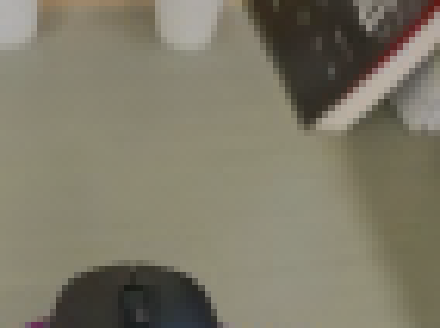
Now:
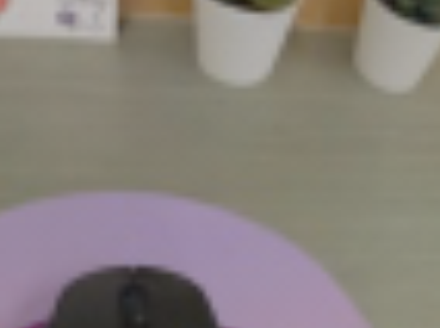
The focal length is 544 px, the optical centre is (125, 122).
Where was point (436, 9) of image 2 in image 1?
out of view
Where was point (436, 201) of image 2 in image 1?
[7, 116]
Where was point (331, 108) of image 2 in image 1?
out of view
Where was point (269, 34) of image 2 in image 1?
out of view
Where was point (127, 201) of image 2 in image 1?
out of view
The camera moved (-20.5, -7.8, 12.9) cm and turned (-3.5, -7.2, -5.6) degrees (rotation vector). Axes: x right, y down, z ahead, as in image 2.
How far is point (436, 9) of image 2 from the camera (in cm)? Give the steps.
In image 1: out of view, so can't triangulate
Depth by eye ≈ 27.6 cm
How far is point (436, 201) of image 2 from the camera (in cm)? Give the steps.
In image 1: (7, 116)
Lens distortion: too large to triangulate
Depth by eye ≈ 26.1 cm
